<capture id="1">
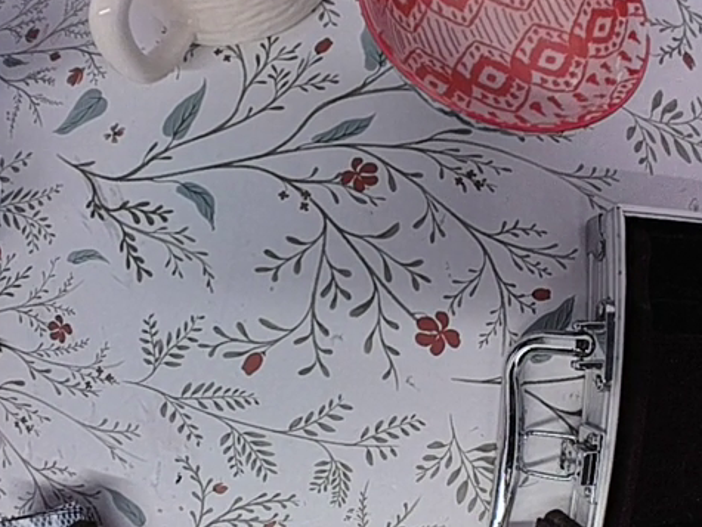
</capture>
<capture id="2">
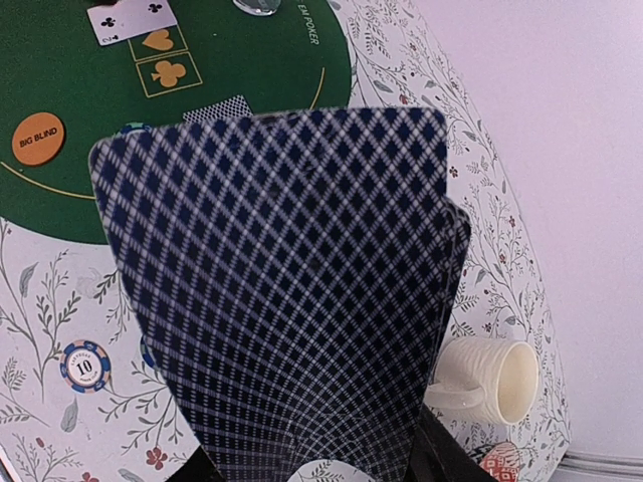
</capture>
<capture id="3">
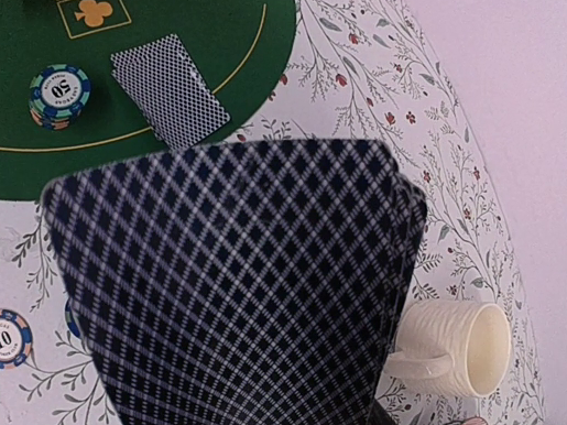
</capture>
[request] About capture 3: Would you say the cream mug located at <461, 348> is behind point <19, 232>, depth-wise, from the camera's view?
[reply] Yes.
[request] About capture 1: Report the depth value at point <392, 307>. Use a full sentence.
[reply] In camera coordinates, point <392, 307> has a depth of 211mm.
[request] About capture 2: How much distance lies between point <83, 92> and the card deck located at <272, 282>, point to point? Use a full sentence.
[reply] Measured point to point, point <83, 92> and the card deck located at <272, 282> are 300mm apart.
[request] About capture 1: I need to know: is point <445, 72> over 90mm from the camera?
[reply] Yes.
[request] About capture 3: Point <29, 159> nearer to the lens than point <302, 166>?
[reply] No.
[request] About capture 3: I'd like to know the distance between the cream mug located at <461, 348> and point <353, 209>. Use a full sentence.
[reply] Point <353, 209> lies at a distance from the cream mug located at <461, 348> of about 285mm.
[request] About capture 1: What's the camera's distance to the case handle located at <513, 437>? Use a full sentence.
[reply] The distance from the camera to the case handle located at <513, 437> is 192mm.
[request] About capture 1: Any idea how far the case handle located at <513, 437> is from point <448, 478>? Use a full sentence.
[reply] The estimated distance from point <448, 478> to the case handle located at <513, 437> is 34mm.
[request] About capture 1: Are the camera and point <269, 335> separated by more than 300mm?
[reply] No.
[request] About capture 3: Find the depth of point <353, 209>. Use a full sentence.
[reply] From the look of it, point <353, 209> is 57mm from the camera.
